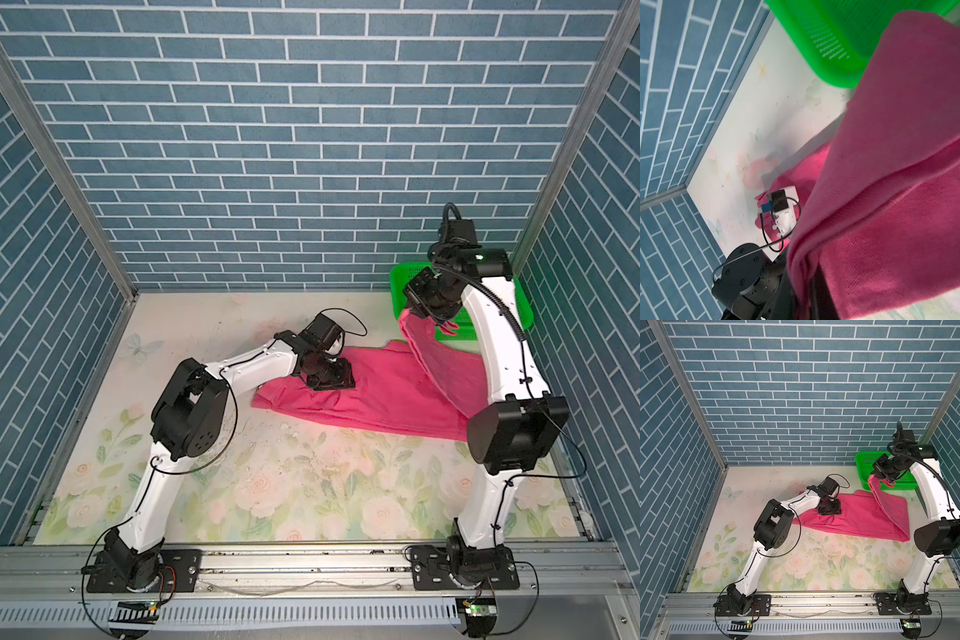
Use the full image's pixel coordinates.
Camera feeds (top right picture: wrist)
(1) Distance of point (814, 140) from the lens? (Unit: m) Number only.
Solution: 0.383
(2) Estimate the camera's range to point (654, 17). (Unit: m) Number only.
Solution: 0.283
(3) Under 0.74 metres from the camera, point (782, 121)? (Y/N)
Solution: Y.
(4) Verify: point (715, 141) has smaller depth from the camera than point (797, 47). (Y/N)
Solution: N.
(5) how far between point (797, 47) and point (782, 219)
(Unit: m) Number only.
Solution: 0.236
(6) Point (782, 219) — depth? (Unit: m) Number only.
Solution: 0.278
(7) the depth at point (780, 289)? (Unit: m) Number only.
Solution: 0.073
